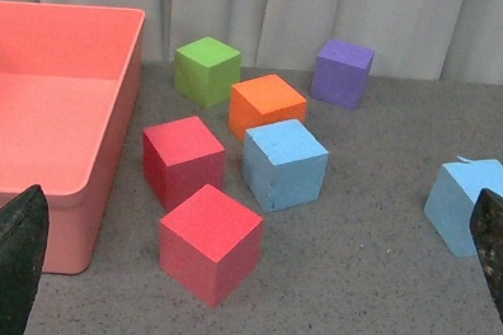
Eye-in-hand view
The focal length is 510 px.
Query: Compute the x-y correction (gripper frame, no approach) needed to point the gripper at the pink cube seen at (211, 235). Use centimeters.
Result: Left by 0.8 centimeters / down by 20.7 centimeters.
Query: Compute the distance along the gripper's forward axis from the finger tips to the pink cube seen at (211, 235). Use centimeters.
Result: About 20.9 centimeters.
